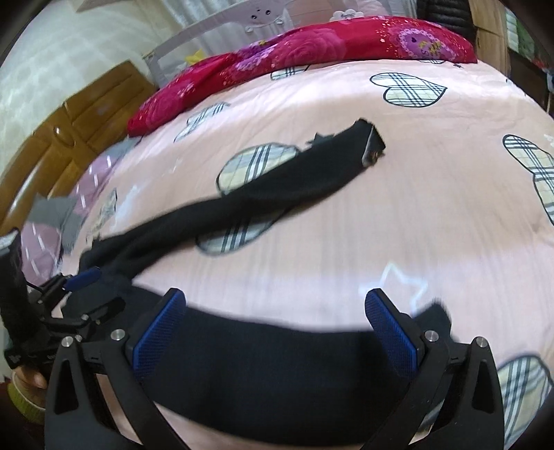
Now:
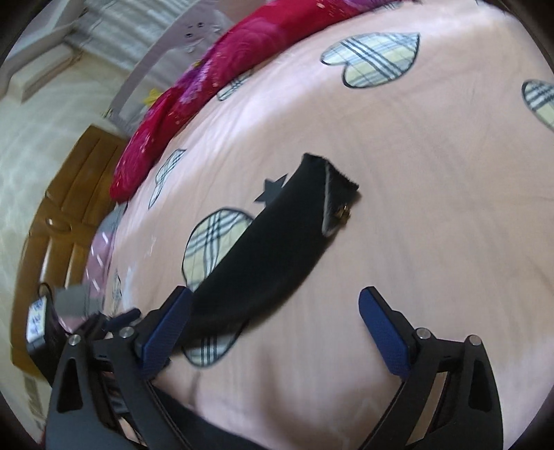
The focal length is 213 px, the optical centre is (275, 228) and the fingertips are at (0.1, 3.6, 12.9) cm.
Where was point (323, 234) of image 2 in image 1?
[361, 162]
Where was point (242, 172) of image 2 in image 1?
[295, 126]
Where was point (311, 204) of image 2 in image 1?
[354, 147]
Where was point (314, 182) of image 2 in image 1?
[360, 135]
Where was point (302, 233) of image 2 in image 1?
[346, 160]
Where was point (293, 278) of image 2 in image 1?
[336, 183]
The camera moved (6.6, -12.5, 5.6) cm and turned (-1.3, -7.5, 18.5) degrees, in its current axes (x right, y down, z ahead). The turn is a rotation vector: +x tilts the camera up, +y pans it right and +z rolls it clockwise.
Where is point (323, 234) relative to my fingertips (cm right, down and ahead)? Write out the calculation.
Same point in image 1: (361, 162)
Lens distortion: too large to triangulate
Estimated depth ≈ 16.4 cm
Right of the camera = (x - centre x) * depth / focal length = (323 - 275) * 16.4 / 213 = 3.7 cm
Down from the camera = (y - centre y) * depth / focal length = (234 - 228) * 16.4 / 213 = 0.5 cm
From the fingertips = (right, down, depth) - fingertips = (3.7, 0.5, 16.4) - (0.1, 3.6, 12.9) = (3.6, -3.1, 3.5) cm
Between the fingers? no
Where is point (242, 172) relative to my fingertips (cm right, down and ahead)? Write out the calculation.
Same point in image 1: (295, 126)
Lens distortion: too large to triangulate
Estimated depth ≈ 29.5 cm
Right of the camera ≈ -4.6 cm
Down from the camera ≈ -8.0 cm
From the fingertips = (right, down, depth) - fingertips = (-4.6, -8.0, 29.5) - (0.1, 3.6, 12.9) = (-4.7, -11.6, 16.6) cm
Between the fingers? no
